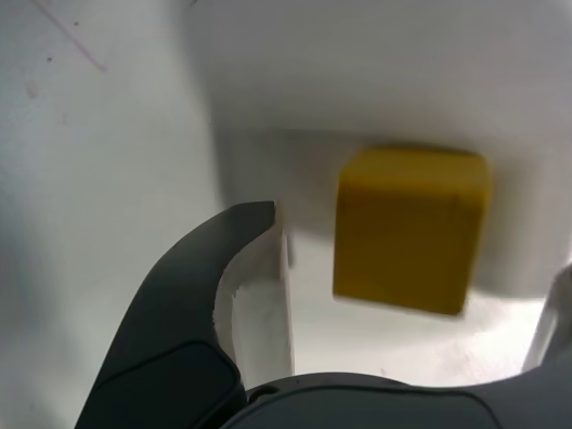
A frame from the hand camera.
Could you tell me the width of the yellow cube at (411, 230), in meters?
0.040 m
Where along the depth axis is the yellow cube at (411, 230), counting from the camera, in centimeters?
11.8 cm
